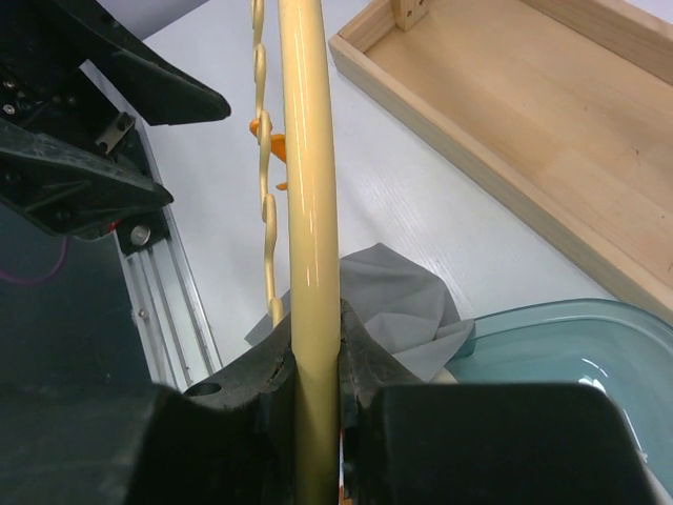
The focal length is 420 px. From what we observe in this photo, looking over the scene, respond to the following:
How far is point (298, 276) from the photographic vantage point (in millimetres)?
96

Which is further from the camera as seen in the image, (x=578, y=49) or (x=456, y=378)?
(x=578, y=49)

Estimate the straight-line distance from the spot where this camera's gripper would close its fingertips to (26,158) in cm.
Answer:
15.9

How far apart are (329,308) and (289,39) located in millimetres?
67

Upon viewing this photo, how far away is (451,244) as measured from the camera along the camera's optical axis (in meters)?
0.456

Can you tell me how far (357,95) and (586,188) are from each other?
296 millimetres

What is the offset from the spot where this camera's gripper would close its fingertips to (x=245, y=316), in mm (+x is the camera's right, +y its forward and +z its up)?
(-104, 340, -52)

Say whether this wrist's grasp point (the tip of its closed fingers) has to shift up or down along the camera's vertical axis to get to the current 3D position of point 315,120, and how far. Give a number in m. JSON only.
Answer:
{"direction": "up", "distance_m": 0.051}

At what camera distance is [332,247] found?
97 mm

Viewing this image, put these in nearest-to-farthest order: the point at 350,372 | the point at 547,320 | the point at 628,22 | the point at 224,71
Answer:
1. the point at 350,372
2. the point at 547,320
3. the point at 628,22
4. the point at 224,71

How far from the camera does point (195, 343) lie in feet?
1.620

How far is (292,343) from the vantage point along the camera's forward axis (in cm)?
9.8

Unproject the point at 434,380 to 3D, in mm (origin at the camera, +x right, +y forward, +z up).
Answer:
(86, 372, -112)

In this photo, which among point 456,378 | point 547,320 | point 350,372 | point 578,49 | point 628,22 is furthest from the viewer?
point 578,49

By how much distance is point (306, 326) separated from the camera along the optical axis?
0.095 m

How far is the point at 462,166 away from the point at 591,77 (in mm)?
183

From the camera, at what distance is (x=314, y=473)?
94 millimetres

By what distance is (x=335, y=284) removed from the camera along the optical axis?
97 mm

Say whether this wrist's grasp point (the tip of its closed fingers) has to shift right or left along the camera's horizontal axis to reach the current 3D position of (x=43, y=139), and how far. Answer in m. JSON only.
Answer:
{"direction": "left", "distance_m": 0.135}

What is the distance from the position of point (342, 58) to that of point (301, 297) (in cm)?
49.5

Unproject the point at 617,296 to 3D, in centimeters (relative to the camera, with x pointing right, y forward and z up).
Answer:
(26.9, 39.6, -3.9)

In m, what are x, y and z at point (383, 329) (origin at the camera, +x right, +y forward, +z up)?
(0.042, 0.392, -0.070)

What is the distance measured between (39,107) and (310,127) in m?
0.213

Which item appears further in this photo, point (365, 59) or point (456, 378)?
point (365, 59)

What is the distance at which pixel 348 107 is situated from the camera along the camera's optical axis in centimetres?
54.1

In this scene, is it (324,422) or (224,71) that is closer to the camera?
(324,422)

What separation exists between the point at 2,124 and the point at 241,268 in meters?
0.330
